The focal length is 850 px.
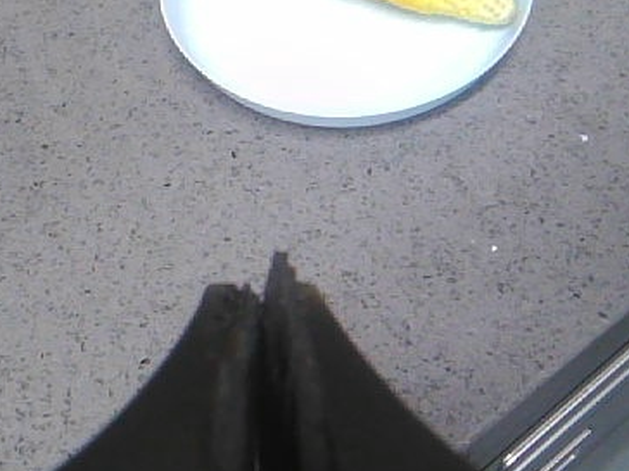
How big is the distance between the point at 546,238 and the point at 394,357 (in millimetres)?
82

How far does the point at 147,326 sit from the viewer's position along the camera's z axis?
34.1 centimetres

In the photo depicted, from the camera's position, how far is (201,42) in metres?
0.404

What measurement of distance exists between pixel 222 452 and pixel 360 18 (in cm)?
36.3

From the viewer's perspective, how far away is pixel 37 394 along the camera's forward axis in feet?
1.077

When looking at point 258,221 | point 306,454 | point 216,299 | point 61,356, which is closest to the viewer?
point 306,454

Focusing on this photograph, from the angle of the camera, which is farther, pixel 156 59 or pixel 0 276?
pixel 156 59

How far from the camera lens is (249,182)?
0.374 metres

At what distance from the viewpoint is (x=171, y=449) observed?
7.7 centimetres

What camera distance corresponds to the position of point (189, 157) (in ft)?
1.252

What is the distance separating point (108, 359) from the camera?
0.334 m

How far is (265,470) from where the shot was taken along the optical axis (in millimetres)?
101

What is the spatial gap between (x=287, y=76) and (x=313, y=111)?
3.2 centimetres

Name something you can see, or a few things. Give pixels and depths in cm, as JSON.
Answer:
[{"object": "plate", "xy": [301, 50], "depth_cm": 40.7}]

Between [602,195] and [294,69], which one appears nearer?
[602,195]

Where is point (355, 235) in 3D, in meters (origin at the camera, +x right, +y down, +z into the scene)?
(0.017, 0.000, 0.359)

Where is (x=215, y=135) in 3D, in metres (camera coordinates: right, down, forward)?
(-0.046, -0.046, 0.388)

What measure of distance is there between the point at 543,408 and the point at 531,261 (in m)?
0.057
